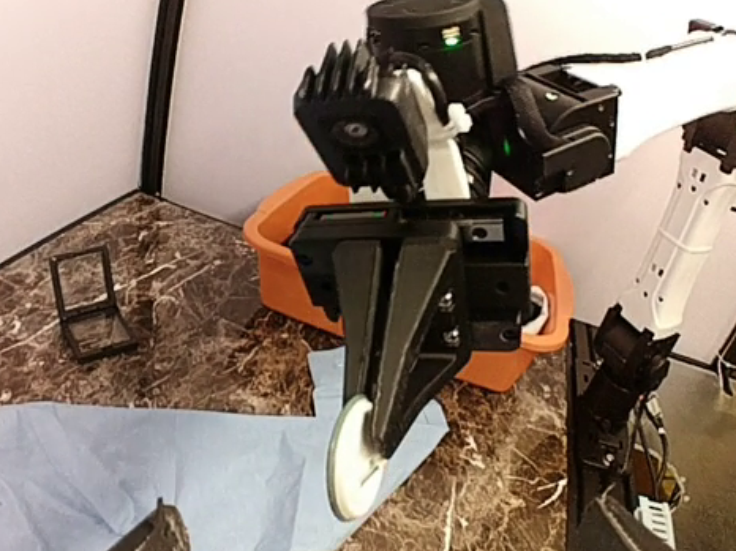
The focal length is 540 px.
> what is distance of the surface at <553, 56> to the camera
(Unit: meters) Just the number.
0.648
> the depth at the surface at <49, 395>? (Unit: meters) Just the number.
0.446
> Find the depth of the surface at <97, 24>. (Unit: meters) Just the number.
0.632
